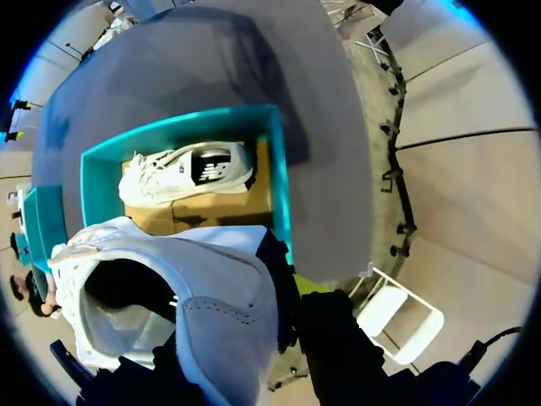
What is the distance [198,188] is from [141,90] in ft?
1.21

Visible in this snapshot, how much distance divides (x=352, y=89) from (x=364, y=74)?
4.181ft

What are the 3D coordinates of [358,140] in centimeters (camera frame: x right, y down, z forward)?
(20.7, -15.3, 35.5)

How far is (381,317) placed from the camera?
0.83m

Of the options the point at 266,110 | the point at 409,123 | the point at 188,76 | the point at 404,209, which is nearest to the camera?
the point at 266,110

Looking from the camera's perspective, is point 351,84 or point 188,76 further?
point 351,84

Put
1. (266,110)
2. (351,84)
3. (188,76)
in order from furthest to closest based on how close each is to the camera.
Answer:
(351,84), (188,76), (266,110)

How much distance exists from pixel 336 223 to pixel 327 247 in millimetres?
56

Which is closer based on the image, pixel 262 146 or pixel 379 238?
pixel 262 146

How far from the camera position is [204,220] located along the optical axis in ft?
1.14

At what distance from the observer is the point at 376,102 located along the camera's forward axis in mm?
1095

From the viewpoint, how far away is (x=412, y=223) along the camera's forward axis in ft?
3.84

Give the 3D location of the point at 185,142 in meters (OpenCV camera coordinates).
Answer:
(-0.158, -0.122, 0.297)

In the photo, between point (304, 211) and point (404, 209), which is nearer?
point (304, 211)

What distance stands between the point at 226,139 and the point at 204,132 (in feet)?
0.22

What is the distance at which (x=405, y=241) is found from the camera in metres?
1.24

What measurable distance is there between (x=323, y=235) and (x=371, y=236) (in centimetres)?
13.3

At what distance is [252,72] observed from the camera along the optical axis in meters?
0.32

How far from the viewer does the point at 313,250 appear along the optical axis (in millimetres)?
373

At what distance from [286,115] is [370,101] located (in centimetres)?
127.3

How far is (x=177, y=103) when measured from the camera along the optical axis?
319mm

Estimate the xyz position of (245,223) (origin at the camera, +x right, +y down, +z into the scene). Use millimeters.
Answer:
(-46, 33, 351)

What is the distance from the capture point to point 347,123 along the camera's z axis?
0.35m
